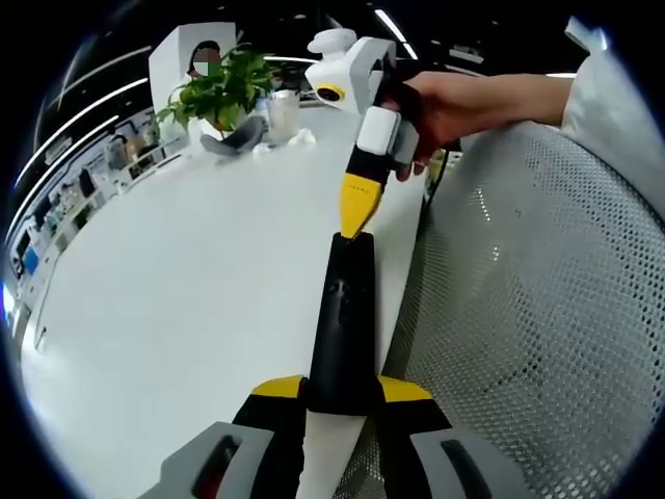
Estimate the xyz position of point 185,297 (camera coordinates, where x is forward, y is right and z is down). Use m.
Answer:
(0.165, -0.149, 0.028)

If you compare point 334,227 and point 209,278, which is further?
point 334,227

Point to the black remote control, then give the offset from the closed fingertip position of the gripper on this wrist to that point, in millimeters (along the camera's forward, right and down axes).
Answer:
(344, 313), offset (12, 2, -22)

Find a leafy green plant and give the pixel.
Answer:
(220,92)

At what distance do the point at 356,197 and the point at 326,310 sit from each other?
0.255ft

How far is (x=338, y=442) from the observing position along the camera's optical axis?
9.6 cm

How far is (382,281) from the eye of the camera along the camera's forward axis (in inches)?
6.89

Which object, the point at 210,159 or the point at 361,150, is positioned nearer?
the point at 361,150

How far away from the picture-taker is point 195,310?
6.18 inches

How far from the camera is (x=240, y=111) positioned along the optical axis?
416mm

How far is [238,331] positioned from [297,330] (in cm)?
4.7

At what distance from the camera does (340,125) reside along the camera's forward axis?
2.026 ft

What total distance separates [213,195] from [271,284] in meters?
0.241

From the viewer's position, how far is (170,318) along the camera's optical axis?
14.9 cm

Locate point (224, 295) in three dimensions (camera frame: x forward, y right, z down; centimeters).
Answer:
(16.8, -10.3, 2.4)

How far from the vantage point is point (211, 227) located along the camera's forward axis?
9.45 inches

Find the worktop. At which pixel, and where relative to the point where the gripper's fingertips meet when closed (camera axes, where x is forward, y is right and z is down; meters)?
[177, 313], offset (0.029, -0.149, -0.009)

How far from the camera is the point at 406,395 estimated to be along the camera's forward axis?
0.081 metres

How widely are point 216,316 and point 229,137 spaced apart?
21.43 inches

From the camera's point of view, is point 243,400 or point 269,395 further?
point 243,400
